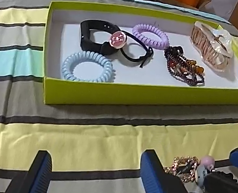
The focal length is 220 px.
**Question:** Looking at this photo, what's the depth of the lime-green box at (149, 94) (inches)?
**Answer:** 8.4 in

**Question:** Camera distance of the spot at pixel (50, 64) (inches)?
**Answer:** 9.1 in

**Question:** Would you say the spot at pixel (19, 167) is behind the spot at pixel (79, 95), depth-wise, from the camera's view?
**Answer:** No

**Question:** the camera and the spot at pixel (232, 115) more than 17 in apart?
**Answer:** No

